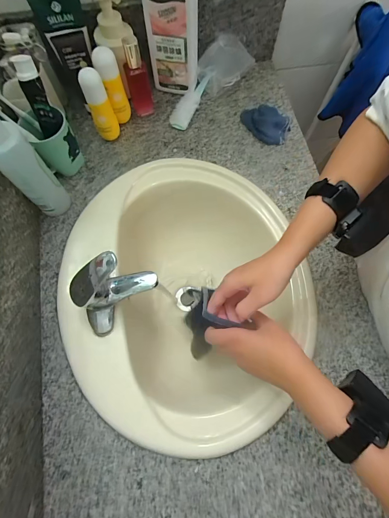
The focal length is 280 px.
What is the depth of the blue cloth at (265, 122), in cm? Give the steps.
Edges: (240, 121), (290, 121)
Actual span ≈ 11.0 cm
Apparent span = 290 - 240 = 50 px
Depth = focal length · actual span / apparent span = 280 · 11.0 / 50 = 61.6 cm
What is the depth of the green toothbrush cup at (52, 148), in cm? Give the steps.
Edges: (20, 119), (79, 170)
Actual span ≈ 15.4 cm
Apparent span = √((79 - 20)² + (170 - 119)²) = 78 px
Depth = focal length · actual span / apparent span = 280 · 15.4 / 78 = 55.3 cm
